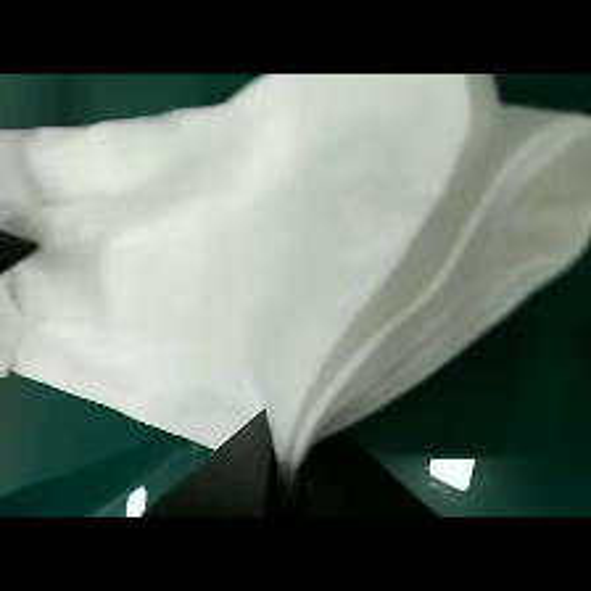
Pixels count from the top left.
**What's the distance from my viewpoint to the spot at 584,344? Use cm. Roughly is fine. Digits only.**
21

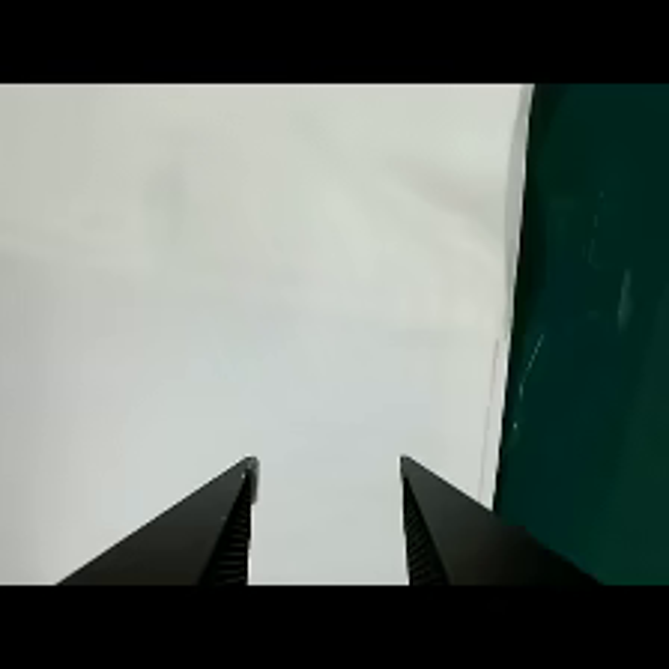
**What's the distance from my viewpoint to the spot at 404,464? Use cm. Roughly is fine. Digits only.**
16

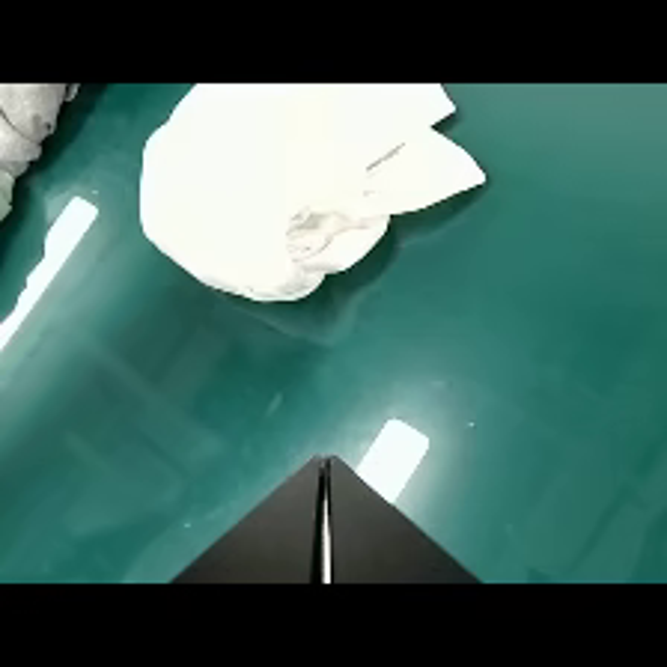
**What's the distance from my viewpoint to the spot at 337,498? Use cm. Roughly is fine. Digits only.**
14

